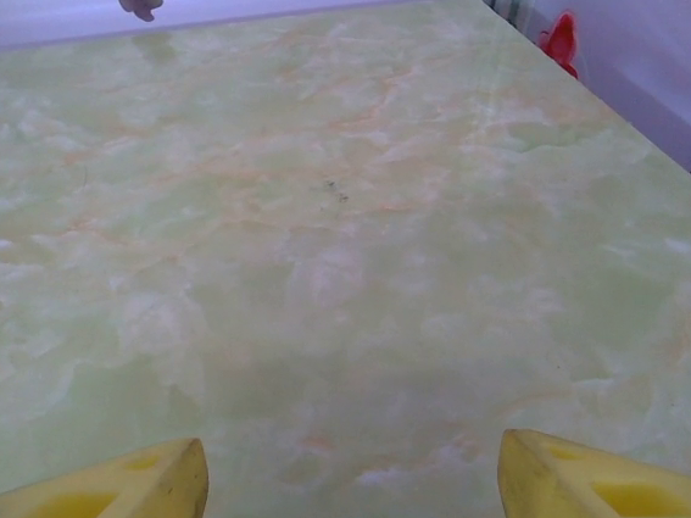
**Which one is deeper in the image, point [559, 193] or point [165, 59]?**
point [165, 59]

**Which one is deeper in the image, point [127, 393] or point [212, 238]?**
point [212, 238]

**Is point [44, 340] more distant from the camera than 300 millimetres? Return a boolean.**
false

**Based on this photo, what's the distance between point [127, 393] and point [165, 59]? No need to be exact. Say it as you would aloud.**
two hundred sixty-two millimetres

